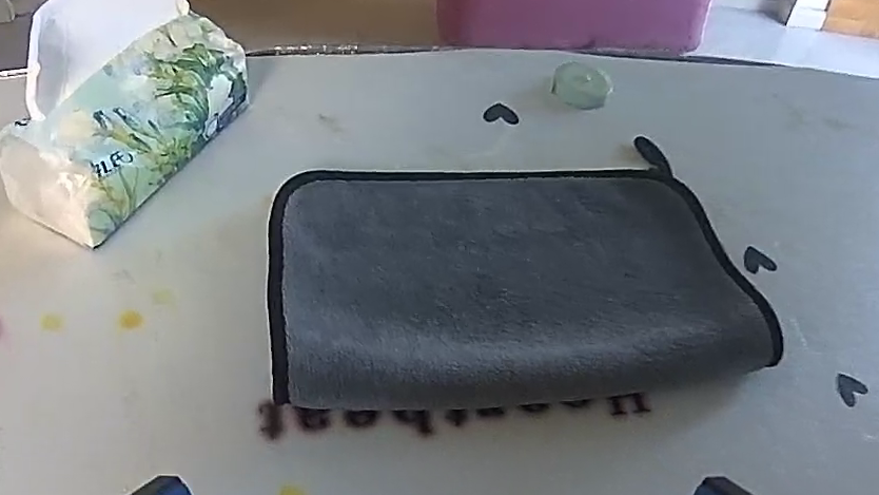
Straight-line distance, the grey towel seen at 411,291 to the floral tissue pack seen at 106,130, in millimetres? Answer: 213 mm
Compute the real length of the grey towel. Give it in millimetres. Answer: 295 mm
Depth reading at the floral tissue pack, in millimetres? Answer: 445 mm
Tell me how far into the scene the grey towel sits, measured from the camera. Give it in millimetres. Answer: 460 mm
